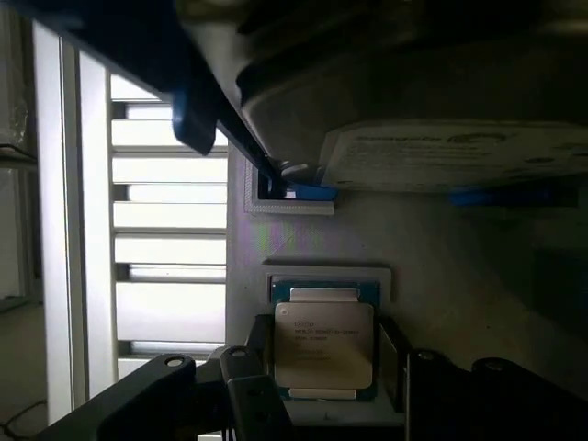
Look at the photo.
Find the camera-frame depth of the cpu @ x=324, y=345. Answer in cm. 14.5 cm
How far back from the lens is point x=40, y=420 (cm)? 107.8 cm
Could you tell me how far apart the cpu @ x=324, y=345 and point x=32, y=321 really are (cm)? 121.9 cm
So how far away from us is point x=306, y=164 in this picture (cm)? 8.7 cm
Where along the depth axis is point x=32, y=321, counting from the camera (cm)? 105.2 cm
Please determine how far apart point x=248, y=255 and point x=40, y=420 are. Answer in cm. 130.4 cm
